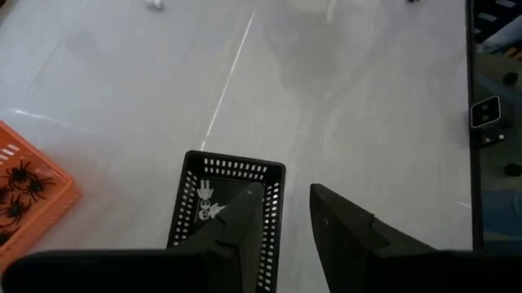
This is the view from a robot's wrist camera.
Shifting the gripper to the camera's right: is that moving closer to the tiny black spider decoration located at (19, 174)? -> no
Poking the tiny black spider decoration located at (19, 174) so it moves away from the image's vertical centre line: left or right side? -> right
